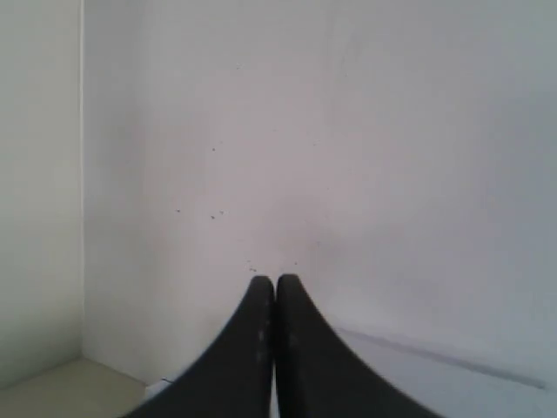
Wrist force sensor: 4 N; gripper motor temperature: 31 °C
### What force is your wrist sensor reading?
Your wrist force sensor reads 4 N.

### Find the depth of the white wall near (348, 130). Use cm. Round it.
72

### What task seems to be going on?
No clear task is visible, as your gripper is just facing a mostly bare wall.

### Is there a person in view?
No, nobody is visible.

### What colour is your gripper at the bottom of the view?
Black.

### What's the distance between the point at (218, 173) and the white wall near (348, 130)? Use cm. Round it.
30

